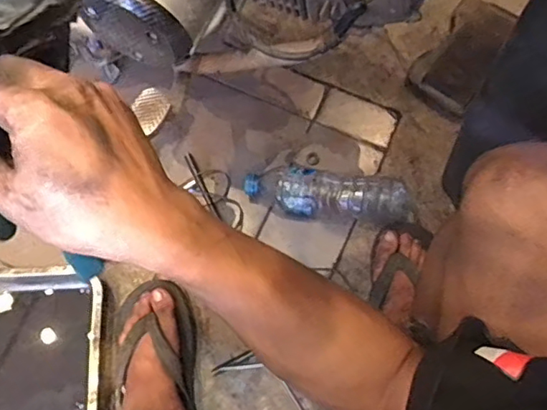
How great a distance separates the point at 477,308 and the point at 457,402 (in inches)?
2.51

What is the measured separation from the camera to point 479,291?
14.34 inches

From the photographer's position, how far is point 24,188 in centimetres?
27.1

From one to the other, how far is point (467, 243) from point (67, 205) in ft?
0.811

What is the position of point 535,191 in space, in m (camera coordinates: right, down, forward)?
(0.157, -0.008, 0.330)

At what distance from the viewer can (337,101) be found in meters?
0.905

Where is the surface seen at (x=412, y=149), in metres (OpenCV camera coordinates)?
(0.219, -0.088, 0.868)

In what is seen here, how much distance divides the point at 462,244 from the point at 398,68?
60.7 cm

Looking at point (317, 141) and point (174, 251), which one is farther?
point (317, 141)

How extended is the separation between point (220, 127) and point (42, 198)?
637 mm

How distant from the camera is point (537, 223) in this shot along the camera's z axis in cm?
33.0

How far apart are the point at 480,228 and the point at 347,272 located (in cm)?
47.5

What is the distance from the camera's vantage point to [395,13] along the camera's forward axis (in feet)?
1.837

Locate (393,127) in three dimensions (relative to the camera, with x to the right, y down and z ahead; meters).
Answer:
(0.193, -0.124, 0.883)

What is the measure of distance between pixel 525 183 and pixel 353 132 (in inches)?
22.19

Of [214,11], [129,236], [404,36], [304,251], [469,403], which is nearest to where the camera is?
[129,236]

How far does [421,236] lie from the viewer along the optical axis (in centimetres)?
80.8

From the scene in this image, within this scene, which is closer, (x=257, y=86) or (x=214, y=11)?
(x=214, y=11)

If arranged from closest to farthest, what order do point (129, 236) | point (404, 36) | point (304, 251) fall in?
point (129, 236) → point (304, 251) → point (404, 36)

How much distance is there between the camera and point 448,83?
874 mm

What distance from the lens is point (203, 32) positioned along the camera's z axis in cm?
57.6

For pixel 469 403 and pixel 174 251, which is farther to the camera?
pixel 469 403

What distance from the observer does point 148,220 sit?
28.5 centimetres
